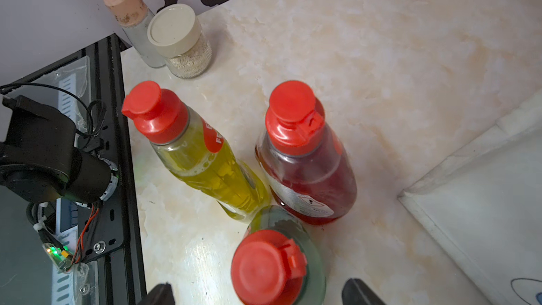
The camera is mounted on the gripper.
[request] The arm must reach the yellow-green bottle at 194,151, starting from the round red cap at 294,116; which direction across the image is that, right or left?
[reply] Left
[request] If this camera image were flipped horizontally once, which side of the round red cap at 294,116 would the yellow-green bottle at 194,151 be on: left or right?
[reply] Right
